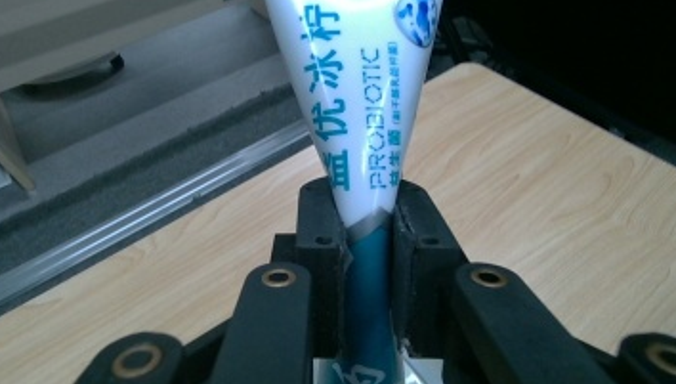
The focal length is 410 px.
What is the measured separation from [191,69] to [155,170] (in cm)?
56.2

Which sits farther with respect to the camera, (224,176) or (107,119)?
(107,119)

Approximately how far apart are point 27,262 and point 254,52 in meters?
1.13

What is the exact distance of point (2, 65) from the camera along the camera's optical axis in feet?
3.29

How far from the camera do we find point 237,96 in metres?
1.52

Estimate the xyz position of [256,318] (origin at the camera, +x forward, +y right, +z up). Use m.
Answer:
(0.061, -0.012, -0.019)

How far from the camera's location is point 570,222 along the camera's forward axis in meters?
0.42

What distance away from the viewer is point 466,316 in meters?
0.07

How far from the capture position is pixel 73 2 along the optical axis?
1.02 metres

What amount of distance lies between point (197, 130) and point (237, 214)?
3.510 ft

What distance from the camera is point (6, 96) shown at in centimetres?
154.1

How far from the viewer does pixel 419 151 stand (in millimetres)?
487

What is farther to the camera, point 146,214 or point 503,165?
point 146,214

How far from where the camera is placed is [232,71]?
162.4 centimetres

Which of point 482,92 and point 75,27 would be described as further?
point 75,27

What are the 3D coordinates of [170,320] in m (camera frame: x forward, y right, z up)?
(0.355, -0.147, -0.112)

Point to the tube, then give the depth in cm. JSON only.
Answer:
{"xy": [361, 85], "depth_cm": 8.3}

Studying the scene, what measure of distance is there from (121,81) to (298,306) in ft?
5.95
